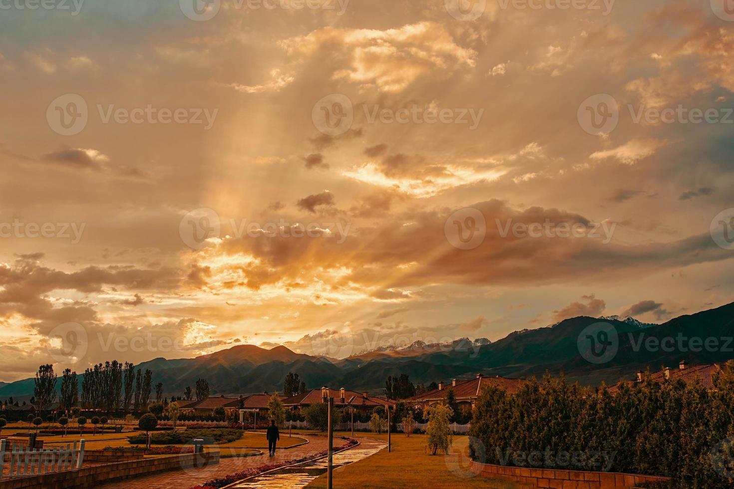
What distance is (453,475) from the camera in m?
23.6

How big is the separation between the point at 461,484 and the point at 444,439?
15743 millimetres

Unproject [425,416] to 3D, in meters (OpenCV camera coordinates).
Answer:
(6.10, 18.04, 60.75)

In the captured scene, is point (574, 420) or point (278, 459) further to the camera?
point (278, 459)

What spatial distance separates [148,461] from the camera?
2544cm

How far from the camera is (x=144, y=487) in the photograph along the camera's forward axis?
2109 centimetres

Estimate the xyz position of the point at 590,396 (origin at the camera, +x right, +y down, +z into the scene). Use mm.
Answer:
(8015, 5460, 20734)

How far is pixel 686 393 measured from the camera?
707 inches

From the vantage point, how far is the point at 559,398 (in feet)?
70.4

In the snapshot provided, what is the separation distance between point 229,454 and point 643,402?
26.7 m

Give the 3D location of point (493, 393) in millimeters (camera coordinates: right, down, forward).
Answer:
(5295, 6259, 24328)

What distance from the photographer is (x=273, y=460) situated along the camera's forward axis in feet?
107

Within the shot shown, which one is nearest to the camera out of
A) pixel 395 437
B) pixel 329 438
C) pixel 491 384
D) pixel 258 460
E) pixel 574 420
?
pixel 329 438

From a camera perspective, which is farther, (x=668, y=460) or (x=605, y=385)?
(x=605, y=385)

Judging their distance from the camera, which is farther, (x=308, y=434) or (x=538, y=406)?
(x=308, y=434)

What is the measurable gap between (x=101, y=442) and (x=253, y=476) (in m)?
31.1

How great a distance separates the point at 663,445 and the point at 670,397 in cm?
151

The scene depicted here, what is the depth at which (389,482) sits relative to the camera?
2117cm

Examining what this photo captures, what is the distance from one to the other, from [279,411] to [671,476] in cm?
5792

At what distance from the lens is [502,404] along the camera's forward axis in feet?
76.5

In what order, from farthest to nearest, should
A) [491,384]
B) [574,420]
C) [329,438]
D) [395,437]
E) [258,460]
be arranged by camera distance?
1. [395,437]
2. [258,460]
3. [491,384]
4. [574,420]
5. [329,438]

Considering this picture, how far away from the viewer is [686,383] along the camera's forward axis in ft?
61.0

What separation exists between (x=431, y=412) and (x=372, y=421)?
38.0 metres
